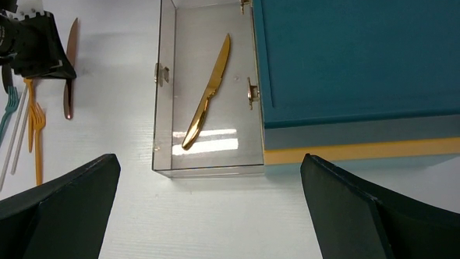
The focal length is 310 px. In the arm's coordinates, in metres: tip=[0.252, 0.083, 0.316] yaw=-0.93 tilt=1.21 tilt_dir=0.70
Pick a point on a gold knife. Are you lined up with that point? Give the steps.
Gold knife: pixel (216, 76)
Spot straight below the gripper: (244, 208)
Error right in the image: about -0.037 m
Error up in the image: about 0.211 m
Image right, in the arm's axes = (cos(yaw), sin(yaw)) = (cos(-0.93), sin(-0.93)) = (0.598, -0.802)
Image up, in the arm's axes = (-sin(yaw), cos(yaw)) = (0.802, 0.598)
Move = error right * image right + error up * image up = -0.037 * (0.598, -0.802) + 0.211 * (0.802, 0.598) = (0.147, 0.156) m
Target = tip + move = (0.252, 0.083) + (0.147, 0.156) = (0.399, 0.239) m
Distance to move = sqrt(0.147^2 + 0.156^2) = 0.214 m
Lined up (within 0.02 m)? 0.214 >= 0.02, so no
